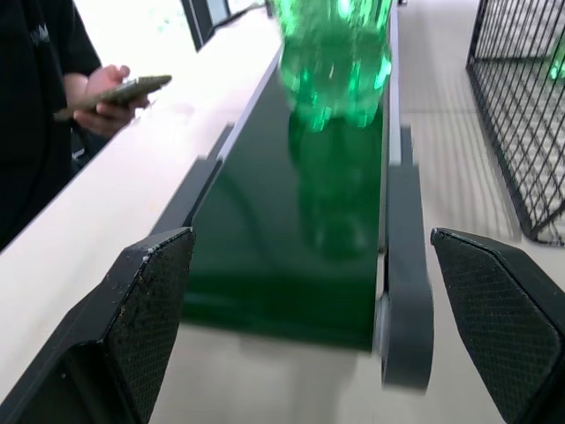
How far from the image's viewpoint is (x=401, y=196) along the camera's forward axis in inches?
5.75

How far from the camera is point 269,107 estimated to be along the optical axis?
229mm

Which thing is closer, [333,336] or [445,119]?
[333,336]

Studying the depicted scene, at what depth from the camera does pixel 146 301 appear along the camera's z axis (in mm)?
69

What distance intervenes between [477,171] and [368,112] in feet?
0.34

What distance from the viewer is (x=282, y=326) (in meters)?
0.12

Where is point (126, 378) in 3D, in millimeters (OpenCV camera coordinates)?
(-27, 29, 61)

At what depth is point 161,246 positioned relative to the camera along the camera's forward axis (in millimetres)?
80

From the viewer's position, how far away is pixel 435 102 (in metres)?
0.32

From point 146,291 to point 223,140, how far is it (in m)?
0.15

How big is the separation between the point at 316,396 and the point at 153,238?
0.11m

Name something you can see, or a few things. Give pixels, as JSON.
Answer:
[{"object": "phone", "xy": [116, 91]}]

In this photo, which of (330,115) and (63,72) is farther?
(63,72)

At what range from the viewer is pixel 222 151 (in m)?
0.20

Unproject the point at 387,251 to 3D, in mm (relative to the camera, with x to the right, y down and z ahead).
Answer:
(39, 14, 128)

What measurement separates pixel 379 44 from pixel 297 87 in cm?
5.1

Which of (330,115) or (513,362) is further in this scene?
(330,115)

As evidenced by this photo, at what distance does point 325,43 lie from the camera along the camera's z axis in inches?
7.41
